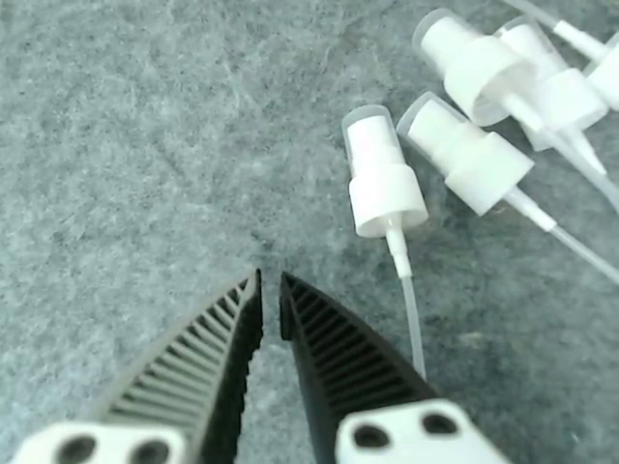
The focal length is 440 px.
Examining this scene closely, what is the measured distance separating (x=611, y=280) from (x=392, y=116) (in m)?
0.084

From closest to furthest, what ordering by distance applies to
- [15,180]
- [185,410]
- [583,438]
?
[185,410]
[583,438]
[15,180]

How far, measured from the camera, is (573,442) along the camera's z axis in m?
0.126

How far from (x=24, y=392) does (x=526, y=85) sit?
0.189 meters

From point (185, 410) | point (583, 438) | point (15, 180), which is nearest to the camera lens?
point (185, 410)

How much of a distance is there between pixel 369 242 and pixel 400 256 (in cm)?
1.9

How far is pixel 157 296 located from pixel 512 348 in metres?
0.116

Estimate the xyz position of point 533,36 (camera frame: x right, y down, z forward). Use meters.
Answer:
(0.068, -0.061, 0.132)

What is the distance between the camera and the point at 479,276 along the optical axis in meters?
0.137

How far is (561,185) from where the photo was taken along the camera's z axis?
0.443ft

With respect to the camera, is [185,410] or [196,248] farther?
[196,248]

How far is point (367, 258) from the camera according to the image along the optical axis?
142 mm

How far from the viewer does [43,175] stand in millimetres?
164

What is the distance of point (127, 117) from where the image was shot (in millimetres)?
163

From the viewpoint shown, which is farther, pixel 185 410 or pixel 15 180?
pixel 15 180

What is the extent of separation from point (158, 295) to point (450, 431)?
107mm

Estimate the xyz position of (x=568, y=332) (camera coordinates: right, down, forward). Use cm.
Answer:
(7.7, 2.8, 13.1)

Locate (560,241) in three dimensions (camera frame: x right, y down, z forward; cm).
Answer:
(7.7, 0.1, 13.5)

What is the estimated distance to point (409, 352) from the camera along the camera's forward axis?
0.137 meters

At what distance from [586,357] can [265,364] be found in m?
0.097

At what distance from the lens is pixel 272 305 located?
145 millimetres

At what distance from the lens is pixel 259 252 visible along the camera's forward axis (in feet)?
0.485
